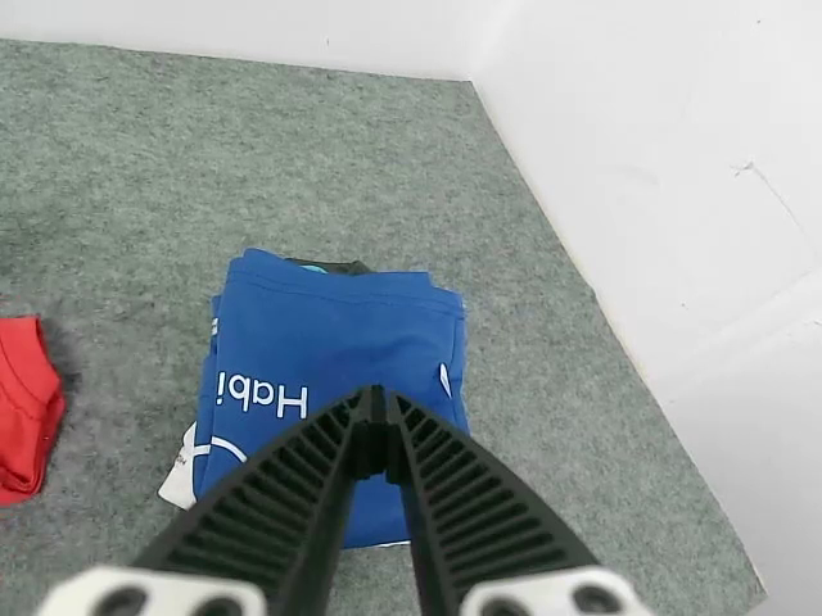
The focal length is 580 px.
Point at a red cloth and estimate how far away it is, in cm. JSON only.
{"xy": [32, 403], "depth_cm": 30.7}
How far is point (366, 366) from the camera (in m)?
0.360
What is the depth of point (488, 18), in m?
0.633
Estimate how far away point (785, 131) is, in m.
0.423
